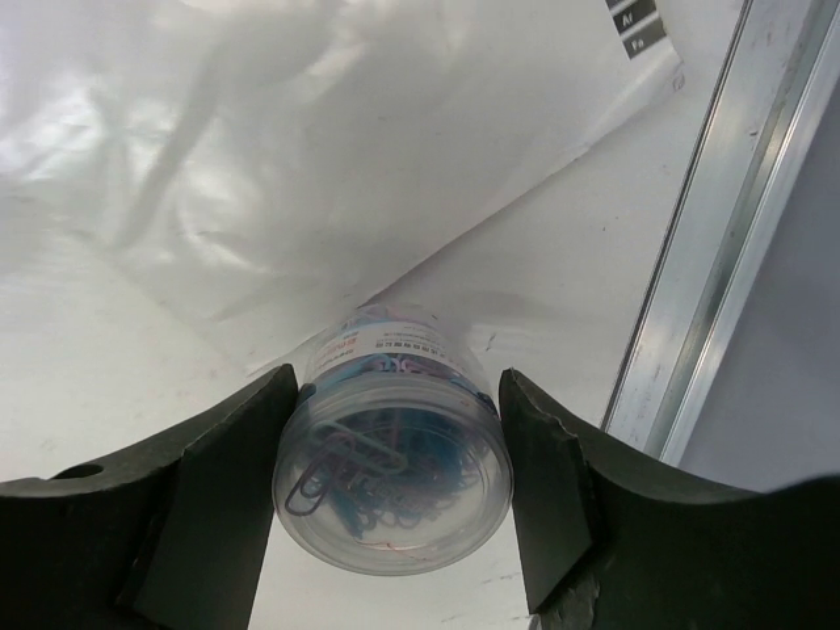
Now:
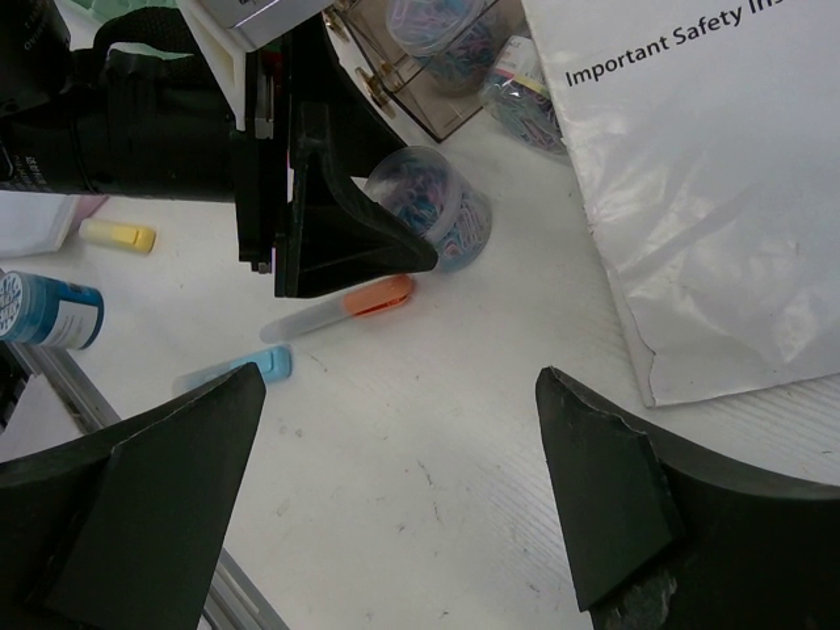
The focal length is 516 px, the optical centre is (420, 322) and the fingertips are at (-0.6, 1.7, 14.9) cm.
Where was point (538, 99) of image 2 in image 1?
out of view
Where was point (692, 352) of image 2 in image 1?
[255, 305]
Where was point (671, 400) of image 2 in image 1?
[262, 363]
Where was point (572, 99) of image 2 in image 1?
out of view
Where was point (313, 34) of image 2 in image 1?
out of view
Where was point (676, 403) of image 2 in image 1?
[269, 363]
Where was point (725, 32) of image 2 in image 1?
out of view
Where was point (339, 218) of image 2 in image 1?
out of view
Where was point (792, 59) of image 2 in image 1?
out of view
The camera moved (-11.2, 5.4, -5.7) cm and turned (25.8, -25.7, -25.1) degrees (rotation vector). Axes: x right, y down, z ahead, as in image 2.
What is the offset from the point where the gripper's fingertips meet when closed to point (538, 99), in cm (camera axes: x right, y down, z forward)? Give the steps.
In image 1: out of view, so can't triangulate
Depth by eye ≈ 25.7 cm
Right of the camera = (x - centre x) * depth / focal length = (538 - 420) * 25.7 / 516 = 5.9 cm
Down from the camera = (y - centre y) * depth / focal length = (99 - 322) * 25.7 / 516 = -11.1 cm
Offset = (right, down, depth) - fingertips = (5.9, -11.1, 25.7) - (-0.6, 1.7, 14.9) = (6.5, -12.8, 10.8) cm
If I closed now, would that point be between the fingertips? no
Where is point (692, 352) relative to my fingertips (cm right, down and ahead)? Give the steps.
In image 1: (255, 305)
Lens distortion: small
Corrected for the turn = (255, 305) rotated by (-25.8, 25.7, 25.1) degrees = (456, 521)
Disparity in x = 456 - 692 = -236 px
Pixels from centre = 456 - 420 = 36 px
Depth = (focal length * move right - pixels from centre * move ahead) / disparity = (516 * (-11.2) - 36 * (-5.7)) / (-236) = (-5779.2 - (-205.2)) / (-236) = -5574 / (-236) = 23.6 cm
Right of the camera ≈ 12.6 cm
Down from the camera ≈ 1.4 cm
Offset = (right, down, depth) - fingertips = (12.6, 1.4, 23.6) - (-0.6, 1.7, 14.9) = (13.2, -0.3, 8.7) cm
If I closed now, would that point be between the fingertips? no
